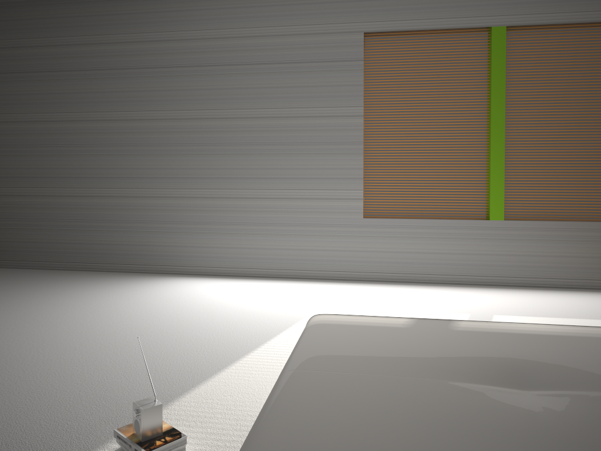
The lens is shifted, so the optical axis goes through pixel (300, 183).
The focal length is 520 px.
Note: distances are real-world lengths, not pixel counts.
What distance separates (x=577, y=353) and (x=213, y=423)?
1593 millimetres

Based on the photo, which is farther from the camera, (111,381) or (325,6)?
(325,6)

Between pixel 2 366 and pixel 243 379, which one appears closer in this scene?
pixel 243 379

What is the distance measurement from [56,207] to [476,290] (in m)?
4.72

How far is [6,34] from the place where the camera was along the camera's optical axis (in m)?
6.08

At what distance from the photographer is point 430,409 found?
1.44 m

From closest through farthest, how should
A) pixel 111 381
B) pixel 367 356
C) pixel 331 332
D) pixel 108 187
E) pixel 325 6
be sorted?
1. pixel 367 356
2. pixel 331 332
3. pixel 111 381
4. pixel 325 6
5. pixel 108 187

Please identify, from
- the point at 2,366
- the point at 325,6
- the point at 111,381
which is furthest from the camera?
the point at 325,6

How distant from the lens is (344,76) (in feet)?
17.8

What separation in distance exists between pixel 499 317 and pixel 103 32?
504cm

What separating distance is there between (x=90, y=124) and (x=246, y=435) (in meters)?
4.59

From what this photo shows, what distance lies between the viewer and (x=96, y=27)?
19.3 feet

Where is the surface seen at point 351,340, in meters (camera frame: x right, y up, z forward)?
(0.20, -0.61, 2.03)

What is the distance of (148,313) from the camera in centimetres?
426

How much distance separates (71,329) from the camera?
3.84 meters

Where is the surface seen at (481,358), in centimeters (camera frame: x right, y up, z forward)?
(64, -62, 183)

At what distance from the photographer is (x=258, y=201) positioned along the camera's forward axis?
563 cm

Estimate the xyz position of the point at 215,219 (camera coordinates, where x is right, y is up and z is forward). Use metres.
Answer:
(-0.94, -0.40, 5.72)

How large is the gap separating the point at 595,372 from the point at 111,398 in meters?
2.23

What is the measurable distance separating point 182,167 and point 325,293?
7.02 feet

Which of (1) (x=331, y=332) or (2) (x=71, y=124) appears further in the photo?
(2) (x=71, y=124)

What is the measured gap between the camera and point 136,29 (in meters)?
5.81

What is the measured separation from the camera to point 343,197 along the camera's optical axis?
215 inches
